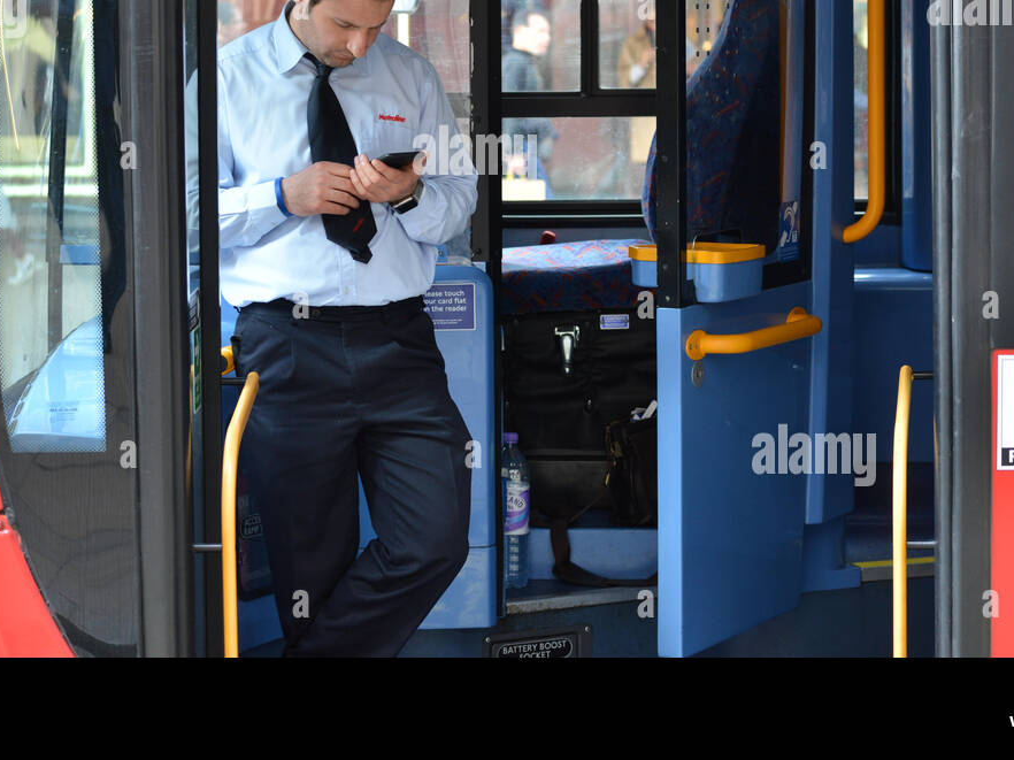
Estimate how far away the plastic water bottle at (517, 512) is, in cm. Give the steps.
Edge pixels: (516, 432), (515, 590)
Actual span ~ 39.1 cm
Span in pixels = sqrt((516 - 515)**2 + (590 - 432)**2) = 158 px
Focal length ~ 1580 px
Depth = focal length * actual span / span in pixels = 1580 * 39.1 / 158 = 391.0 cm
